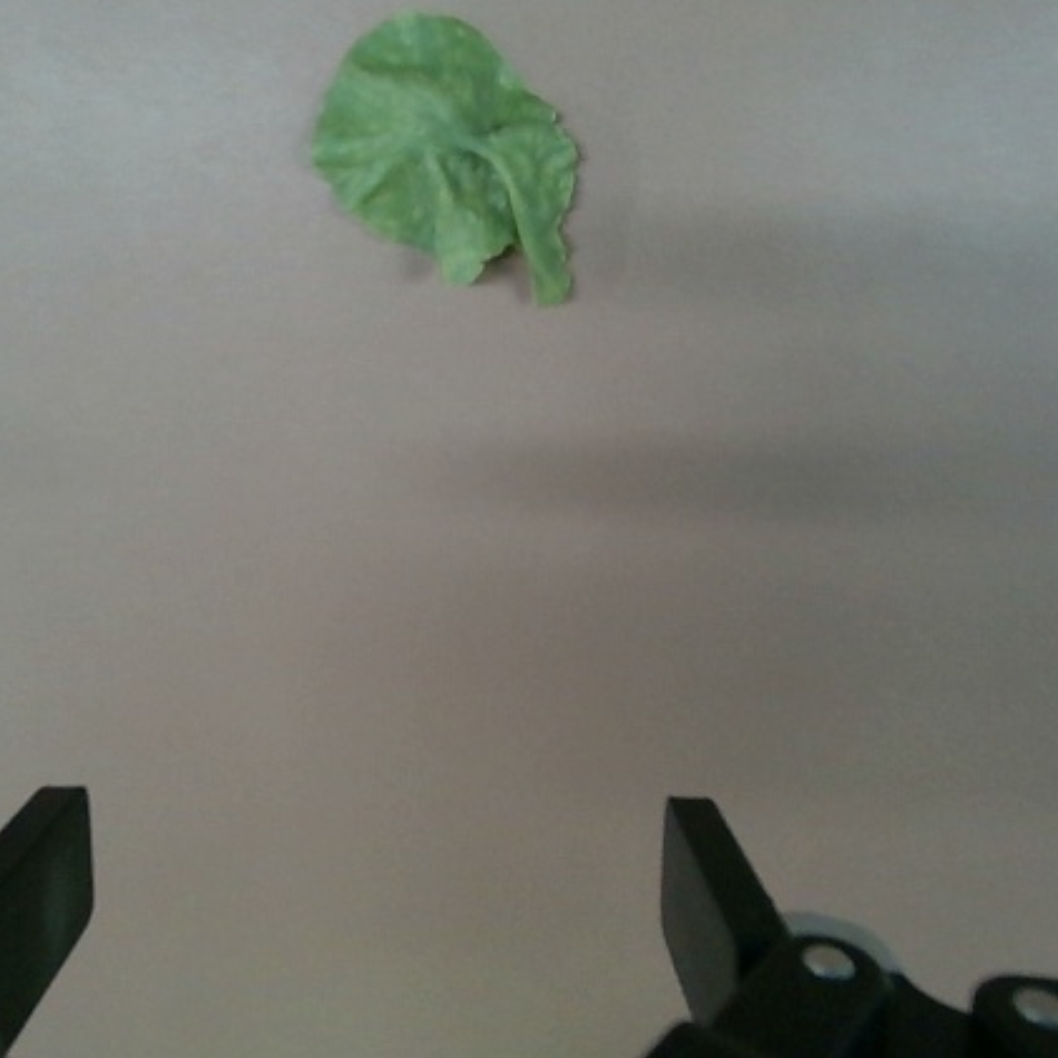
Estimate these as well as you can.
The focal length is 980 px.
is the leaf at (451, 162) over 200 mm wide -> no
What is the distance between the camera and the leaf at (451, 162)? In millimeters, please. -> 416 mm
